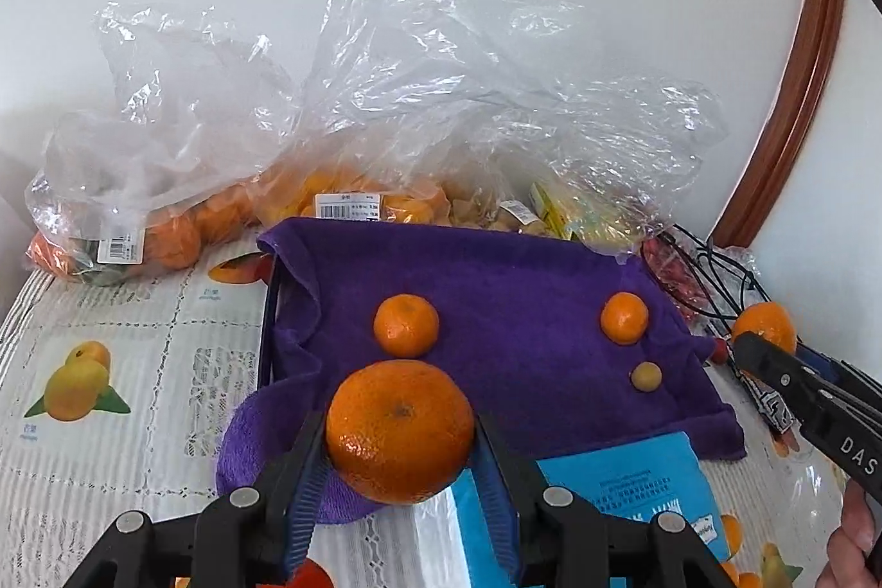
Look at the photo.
When passing the fruit at (x=625, y=314) over to the orange at (x=400, y=421), does the object travel leftward in the photo? -> yes
Going to the fruit at (x=625, y=314) after the orange at (x=400, y=421), would the gripper head right or left? -> right
Comparing closeness to the camera, which of these claims is accurate: the fruit at (x=625, y=314) is nearer or the orange at (x=400, y=421) is nearer? -> the orange is nearer
With focus locked on the orange at (x=400, y=421), does the fruit at (x=625, y=314) sit in front of the focus or behind the focus? -> behind the focus
